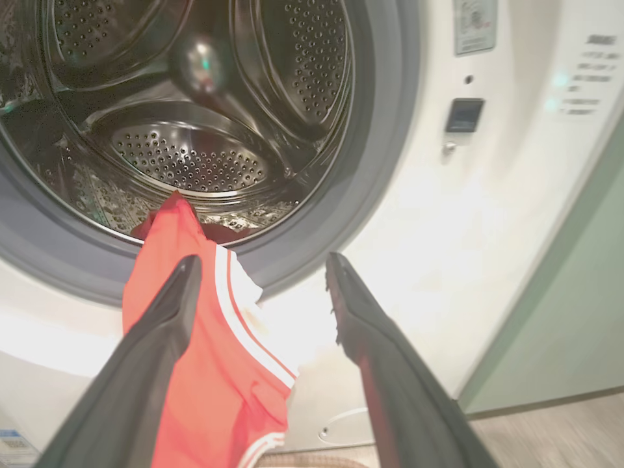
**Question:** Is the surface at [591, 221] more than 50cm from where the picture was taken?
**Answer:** No.

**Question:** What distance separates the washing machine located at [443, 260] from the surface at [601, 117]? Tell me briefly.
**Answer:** I'd say 13.8cm.

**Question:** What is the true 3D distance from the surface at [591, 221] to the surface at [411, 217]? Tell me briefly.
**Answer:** Approximately 15.7cm.

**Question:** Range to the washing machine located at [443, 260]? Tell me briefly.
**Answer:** Somewhere near 27.2cm.

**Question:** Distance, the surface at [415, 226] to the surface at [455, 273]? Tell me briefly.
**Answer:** Around 5.7cm, point to point.

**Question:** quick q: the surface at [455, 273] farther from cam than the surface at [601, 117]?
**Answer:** Yes.

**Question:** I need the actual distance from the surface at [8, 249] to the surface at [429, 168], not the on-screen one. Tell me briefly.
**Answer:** About 31.7cm apart.

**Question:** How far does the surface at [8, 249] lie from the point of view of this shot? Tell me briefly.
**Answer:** Depth: 21.0cm.

